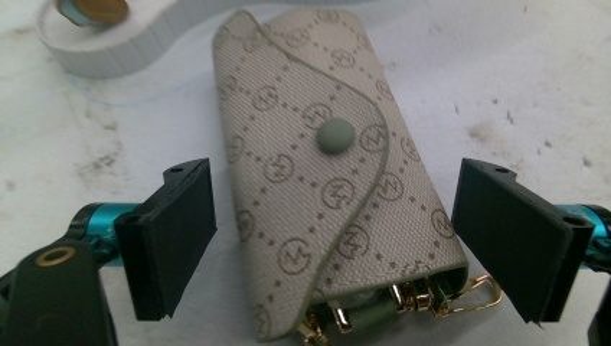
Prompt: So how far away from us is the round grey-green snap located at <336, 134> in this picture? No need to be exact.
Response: The round grey-green snap located at <336, 134> is at a depth of 8 cm.

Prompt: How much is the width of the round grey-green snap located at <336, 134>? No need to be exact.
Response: The round grey-green snap located at <336, 134> measures 1 cm across.

